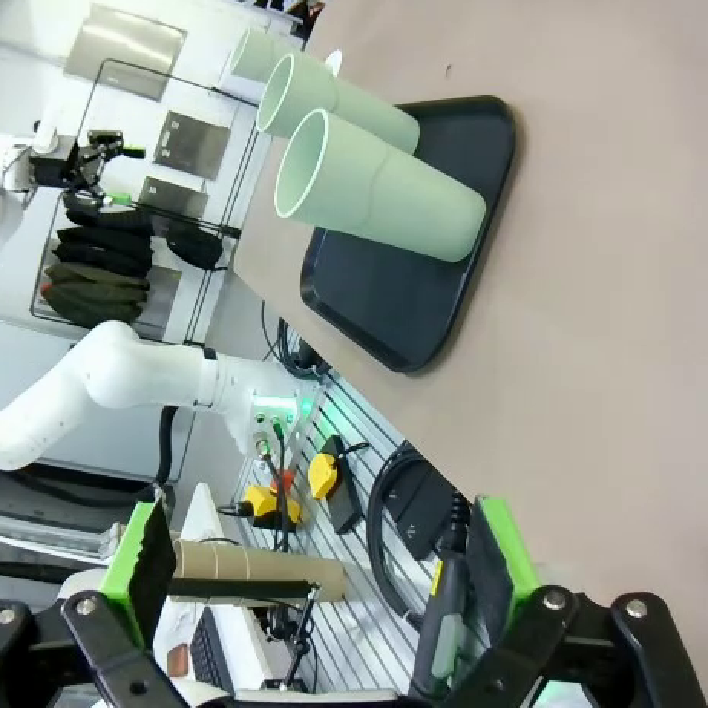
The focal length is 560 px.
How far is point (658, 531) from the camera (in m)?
0.249
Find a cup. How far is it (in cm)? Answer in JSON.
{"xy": [345, 180], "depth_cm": 37.2}
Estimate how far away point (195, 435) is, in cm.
440.1
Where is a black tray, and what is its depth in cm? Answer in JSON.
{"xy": [393, 298], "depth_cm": 54.6}
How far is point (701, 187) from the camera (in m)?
0.257
